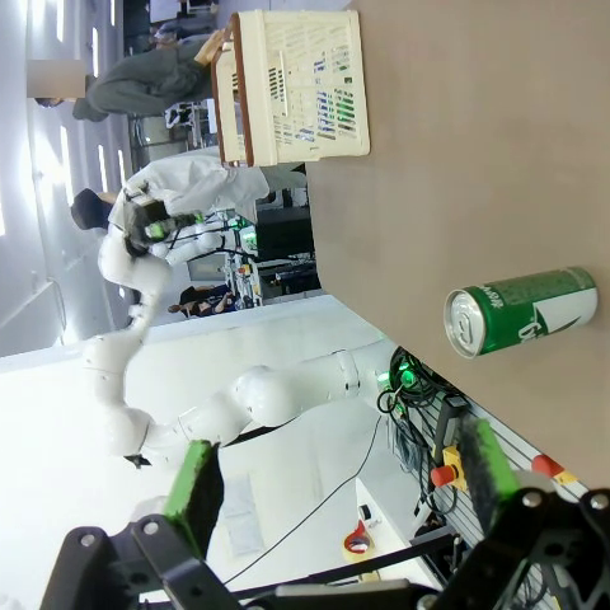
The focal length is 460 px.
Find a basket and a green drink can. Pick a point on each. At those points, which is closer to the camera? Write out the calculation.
Basket: pixel (286, 66), depth ≈ 62.7 cm
Green drink can: pixel (492, 317), depth ≈ 31.2 cm
Depths: 31.2 < 62.7
Closer: green drink can
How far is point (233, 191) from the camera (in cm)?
185.0
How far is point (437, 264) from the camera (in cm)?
60.7
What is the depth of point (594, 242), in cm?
34.7
